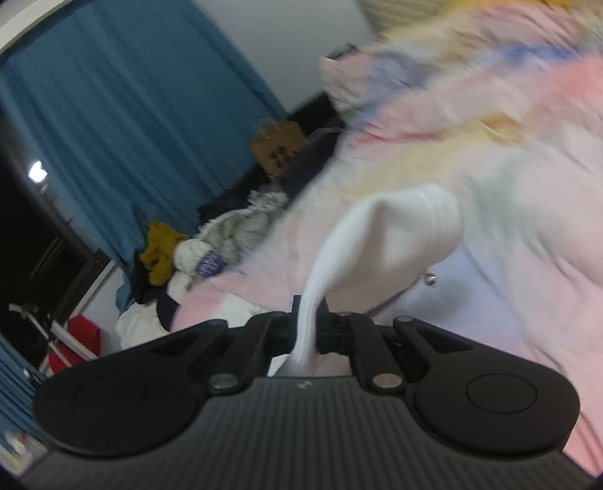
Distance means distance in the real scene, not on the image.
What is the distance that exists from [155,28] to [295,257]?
1791 mm

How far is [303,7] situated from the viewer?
107.4cm

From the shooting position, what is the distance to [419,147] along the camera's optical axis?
0.52 metres

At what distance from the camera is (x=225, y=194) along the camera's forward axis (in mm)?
1463

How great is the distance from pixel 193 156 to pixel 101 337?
1.15 metres

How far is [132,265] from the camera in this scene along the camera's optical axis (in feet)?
3.87

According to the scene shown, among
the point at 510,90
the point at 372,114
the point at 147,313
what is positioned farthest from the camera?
the point at 147,313

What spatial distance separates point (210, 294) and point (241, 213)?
2.162ft

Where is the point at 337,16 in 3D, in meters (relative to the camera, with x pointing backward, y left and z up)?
(-1.030, -0.147, 1.054)

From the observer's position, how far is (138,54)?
117.8 cm

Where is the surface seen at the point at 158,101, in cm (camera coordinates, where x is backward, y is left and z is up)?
(-129.6, 84.4, 76.4)

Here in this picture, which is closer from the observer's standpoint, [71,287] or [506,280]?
[506,280]

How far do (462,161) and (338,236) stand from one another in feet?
1.17

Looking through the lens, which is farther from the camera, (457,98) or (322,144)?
(322,144)

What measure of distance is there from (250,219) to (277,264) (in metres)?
0.66

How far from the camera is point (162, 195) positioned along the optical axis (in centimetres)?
136.5

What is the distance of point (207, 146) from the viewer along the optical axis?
149.9 centimetres

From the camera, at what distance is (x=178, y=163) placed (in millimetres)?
1414

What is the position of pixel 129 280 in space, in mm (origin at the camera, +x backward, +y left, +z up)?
(-1099, 818, -204)

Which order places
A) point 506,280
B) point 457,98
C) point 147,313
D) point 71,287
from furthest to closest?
point 71,287 > point 147,313 > point 457,98 > point 506,280

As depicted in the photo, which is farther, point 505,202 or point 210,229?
point 210,229

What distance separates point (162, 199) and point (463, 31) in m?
1.50

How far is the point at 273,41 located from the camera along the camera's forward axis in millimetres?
1360
